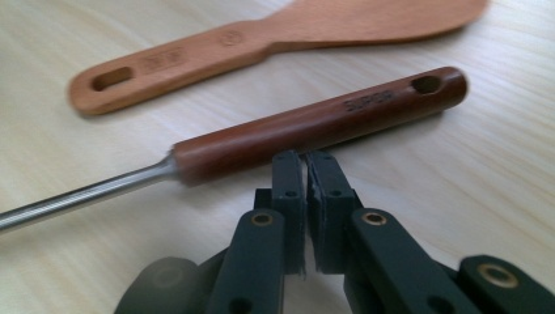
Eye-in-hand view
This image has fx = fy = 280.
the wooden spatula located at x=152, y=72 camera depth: 0.127 m
